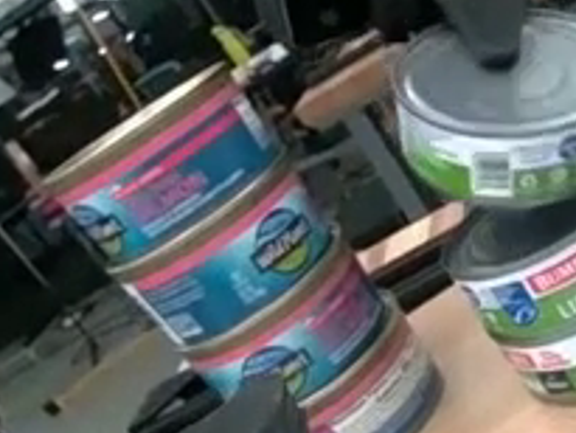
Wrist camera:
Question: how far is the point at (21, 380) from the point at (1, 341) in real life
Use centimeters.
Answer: 22.8 centimetres.

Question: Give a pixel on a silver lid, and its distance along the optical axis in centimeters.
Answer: (524, 68), 32.0 centimetres

